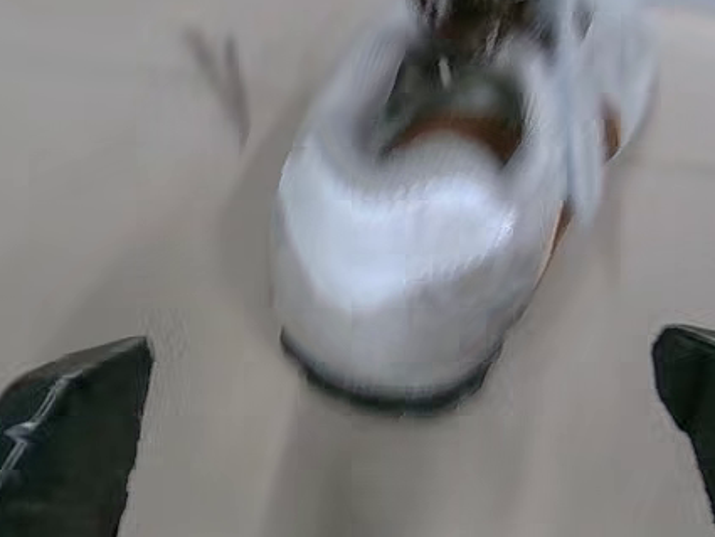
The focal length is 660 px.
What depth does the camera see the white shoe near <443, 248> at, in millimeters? 123
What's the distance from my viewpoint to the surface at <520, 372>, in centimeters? 16.3
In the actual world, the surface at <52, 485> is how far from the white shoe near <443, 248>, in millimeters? 77
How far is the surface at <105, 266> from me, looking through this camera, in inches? 7.3
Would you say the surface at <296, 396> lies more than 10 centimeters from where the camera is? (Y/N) Y
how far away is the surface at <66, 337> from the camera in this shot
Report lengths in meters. 0.170
